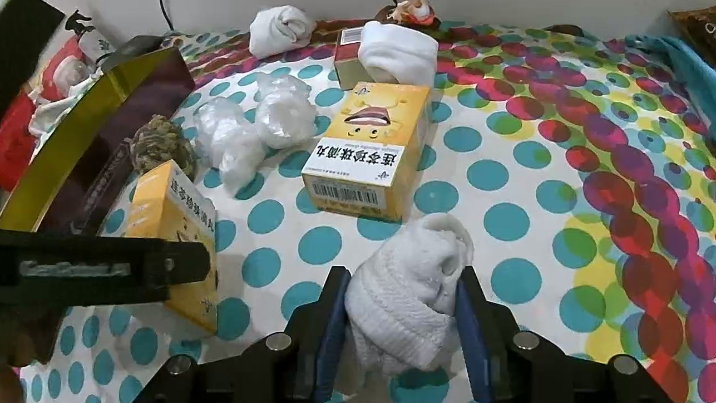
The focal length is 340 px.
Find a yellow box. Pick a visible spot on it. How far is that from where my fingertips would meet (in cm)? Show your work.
Where the fingertips would meet: at (405, 283), depth ≈ 12.9 cm
Yellow box: at (361, 168), depth ≈ 16.9 cm
Ahead = object depth − fingertip depth = 16.9 − 12.9 = 4.0 cm
Right of the fingertips ≈ -2.1 cm
Down from the fingertips ≈ -4.6 cm
Straight-line distance = √(ahead² + right² + down²) = √(4.0² + (-2.1)² + (-4.6)²) = 6.4 cm
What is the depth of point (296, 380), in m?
0.066
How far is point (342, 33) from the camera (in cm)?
27.8
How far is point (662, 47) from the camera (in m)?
0.255
